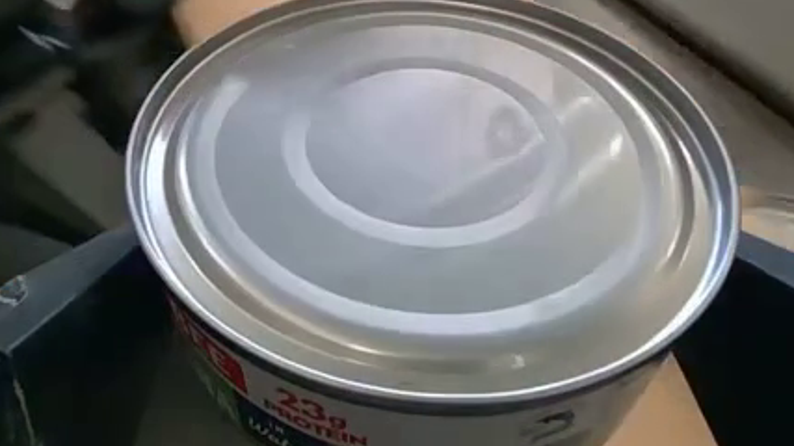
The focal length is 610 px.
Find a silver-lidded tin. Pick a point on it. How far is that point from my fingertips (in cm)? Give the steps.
Where the fingertips would meet: at (428, 238), depth: about 10.9 cm
Silver-lidded tin: at (434, 188), depth: about 8.6 cm
Forward = object depth - fingertip depth = 8.6 - 10.9 = -2.3 cm
Right of the fingertips: about -0.1 cm
Down from the fingertips: about -1.1 cm
Total distance = sqrt(forward^2 + right^2 + down^2) = sqrt((-2.3)^2 + (-0.1)^2 + (-1.1)^2) = 2.6 cm
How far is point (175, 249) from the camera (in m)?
0.08
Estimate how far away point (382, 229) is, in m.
0.08
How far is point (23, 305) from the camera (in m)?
0.07
